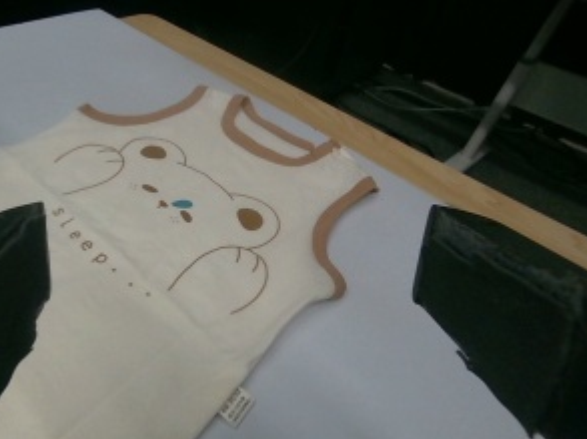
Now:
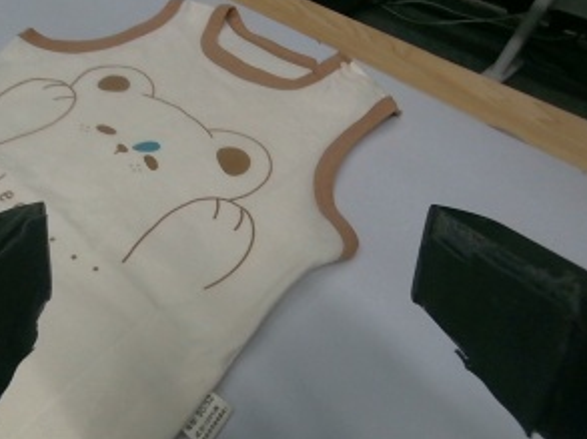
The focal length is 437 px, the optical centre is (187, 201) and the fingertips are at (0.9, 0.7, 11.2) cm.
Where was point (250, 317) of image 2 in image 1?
[266, 335]
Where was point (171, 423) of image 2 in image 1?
[207, 410]
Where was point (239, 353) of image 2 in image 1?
[259, 360]
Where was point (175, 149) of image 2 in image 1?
[204, 207]
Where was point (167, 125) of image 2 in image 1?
[197, 188]
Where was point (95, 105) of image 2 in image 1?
[139, 168]
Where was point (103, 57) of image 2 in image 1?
[144, 130]
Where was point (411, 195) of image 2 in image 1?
[386, 254]
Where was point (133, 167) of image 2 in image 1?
[172, 219]
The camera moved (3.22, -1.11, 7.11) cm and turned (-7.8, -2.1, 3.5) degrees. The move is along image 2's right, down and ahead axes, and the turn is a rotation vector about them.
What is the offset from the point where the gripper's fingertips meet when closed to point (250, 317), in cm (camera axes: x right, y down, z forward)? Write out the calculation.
In image 1: (266, 335)
Lens distortion: small
With the camera's turn undone = (266, 335) rotated by (7.8, 2.1, -3.5) degrees = (286, 268)
Parallax in y = 268 − 317 = -49 px
Pixels from centre = 268 − 201 = 67 px
Depth = (focal length × move down − pixels from centre × move ahead) / parallax = (437 × (-1.11) − 67 × 7.11) / (-49) = (-485.07 − 476.37) / (-49) = -961.44 / (-49) = 19.6 cm
Right of the camera = (x − centre x) × depth / focal length = (250 − 187) × 19.6 / 437 = 2.8 cm
Down from the camera = (y − centre y) × depth / focal length = (317 − 201) × 19.6 / 437 = 5.2 cm
Offset = (right, down, depth) − fingertips = (2.8, 5.2, 19.6) − (0.9, 0.7, 11.2) = (1.9, 4.5, 8.4) cm
Would closing now pinch that exact spot? no
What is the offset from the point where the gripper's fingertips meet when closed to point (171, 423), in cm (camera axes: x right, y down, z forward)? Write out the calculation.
In image 1: (207, 410)
Lens distortion: small
With the camera's turn undone = (207, 410) rotated by (7.8, 2.1, -3.5) degrees = (232, 339)
Parallax in y = 339 − 423 = -84 px
Pixels from centre = 339 − 201 = 138 px
Depth = (focal length × move down − pixels from centre × move ahead) / parallax = (437 × (-1.11) − 138 × 7.11) / (-84) = (-485.07 − 981.18) / (-84) = -1466.25 / (-84) = 17.5 cm
Right of the camera = (x − centre x) × depth / focal length = (171 − 187) × 17.5 / 437 = -0.6 cm
Down from the camera = (y − centre y) × depth / focal length = (423 − 201) × 17.5 / 437 = 8.9 cm
Offset = (right, down, depth) − fingertips = (-0.6, 8.9, 17.5) − (0.9, 0.7, 11.2) = (-1.5, 8.2, 6.3) cm
Would closing now pinch that exact spot? no
